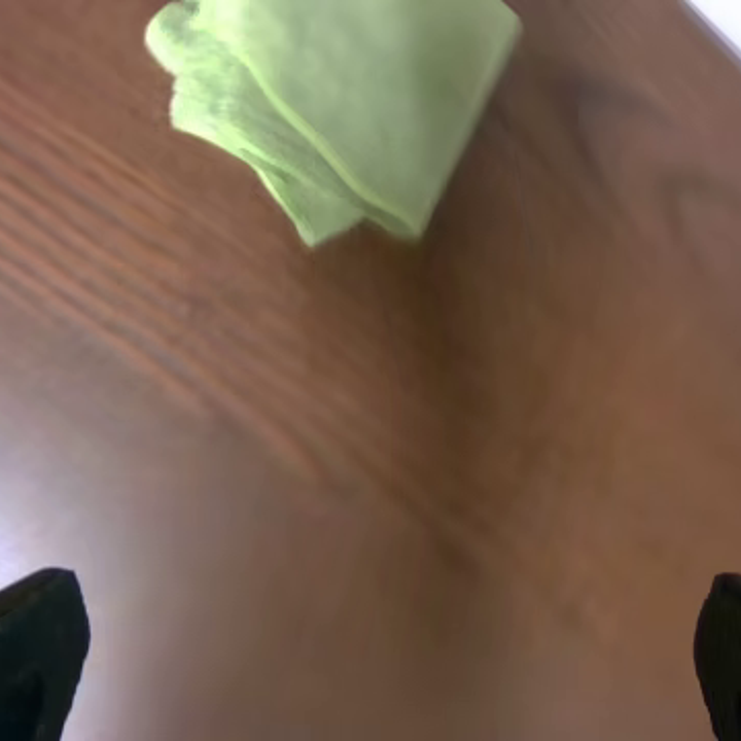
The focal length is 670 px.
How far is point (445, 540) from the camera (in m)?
0.35
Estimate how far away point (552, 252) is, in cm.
37.2
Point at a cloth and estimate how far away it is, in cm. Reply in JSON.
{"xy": [332, 89], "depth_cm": 28.3}
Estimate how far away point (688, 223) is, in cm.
40.4
